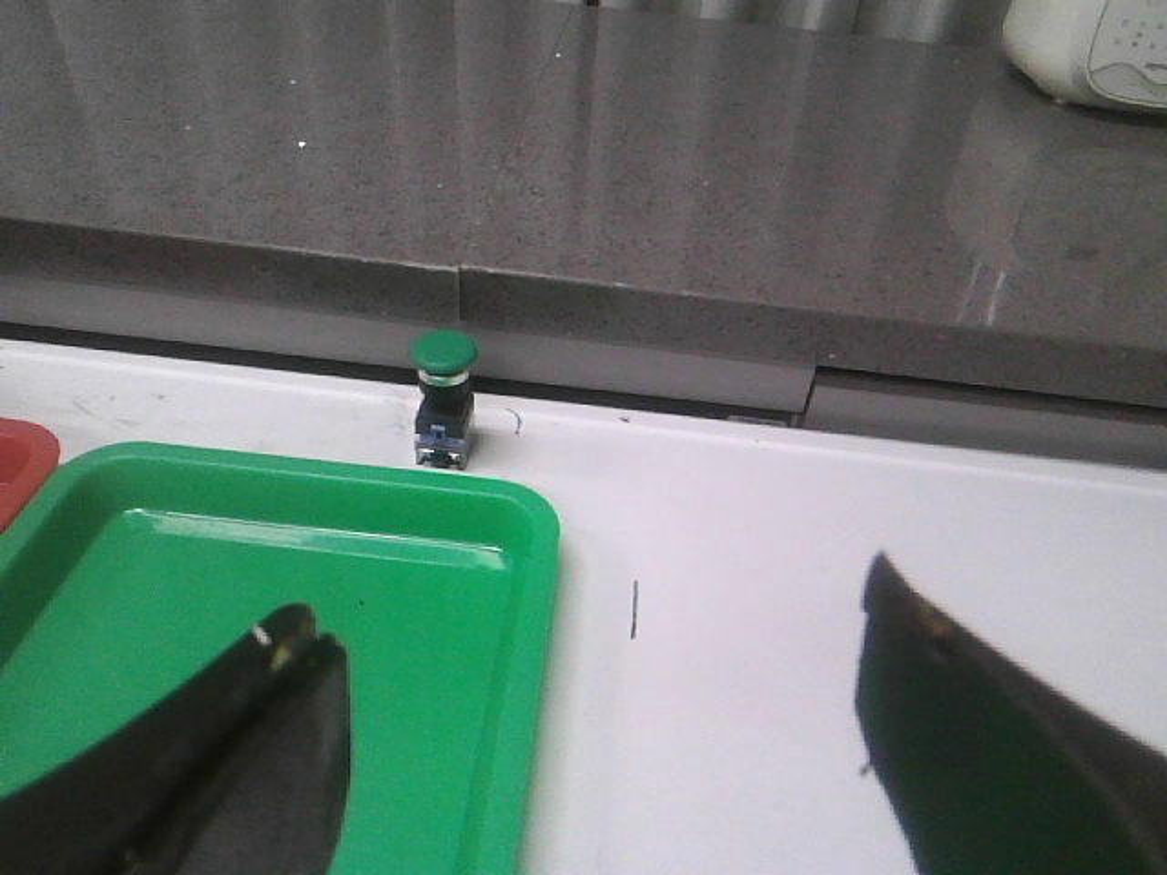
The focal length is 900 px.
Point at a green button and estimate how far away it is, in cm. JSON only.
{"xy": [444, 354], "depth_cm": 49.9}
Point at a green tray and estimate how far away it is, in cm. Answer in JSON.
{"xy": [152, 551], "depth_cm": 46.2}
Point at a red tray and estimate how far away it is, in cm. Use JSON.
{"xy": [30, 447], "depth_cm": 47.5}
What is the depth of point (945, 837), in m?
0.092
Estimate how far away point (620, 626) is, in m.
0.450
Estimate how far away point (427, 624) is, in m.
0.440
